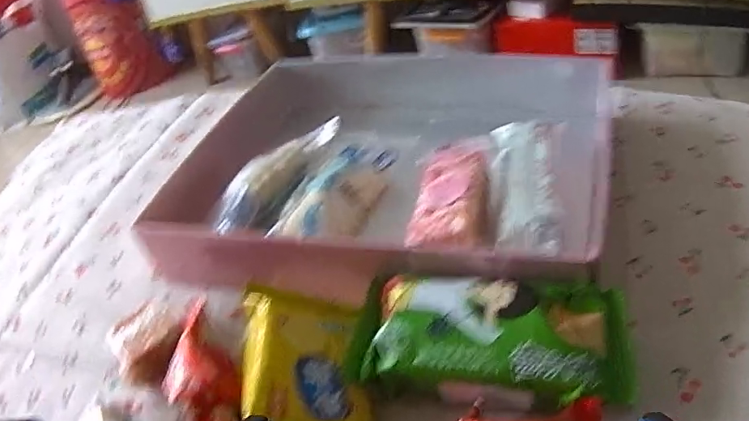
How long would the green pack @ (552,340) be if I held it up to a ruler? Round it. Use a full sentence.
The longest visible dimension of the green pack @ (552,340) is 0.12 meters.
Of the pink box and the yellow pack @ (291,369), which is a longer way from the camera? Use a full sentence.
In terms of distance to the camera, between the pink box and the yellow pack @ (291,369) the larger belongs to the pink box.
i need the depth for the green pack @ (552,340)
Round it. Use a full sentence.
The green pack @ (552,340) sits 0.23 meters from the camera.
